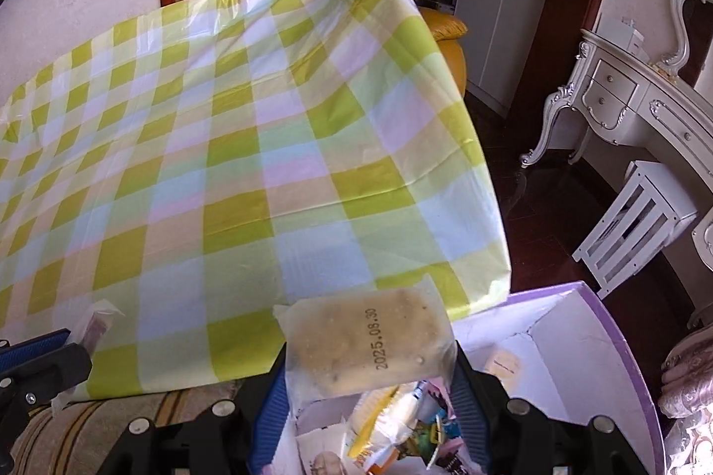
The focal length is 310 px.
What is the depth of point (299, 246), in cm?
20.9
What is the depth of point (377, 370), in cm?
9.6
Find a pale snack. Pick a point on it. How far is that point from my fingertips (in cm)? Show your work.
Where the fingertips would meet: pixel (374, 357), depth ≈ 12.9 cm
Pale snack: pixel (358, 341), depth ≈ 10.0 cm
Ahead = object depth - fingertip depth = 10.0 - 12.9 = -2.9 cm
Right of the fingertips ≈ -0.6 cm
Down from the fingertips ≈ -1.4 cm
Straight-line distance = sqrt(ahead^2 + right^2 + down^2) = sqrt((-2.9)^2 + (-0.6)^2 + (-1.4)^2) = 3.3 cm
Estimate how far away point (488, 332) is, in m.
0.281
